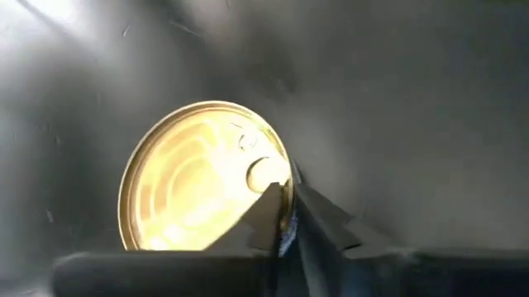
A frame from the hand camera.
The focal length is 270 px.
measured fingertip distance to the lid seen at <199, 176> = 48 mm
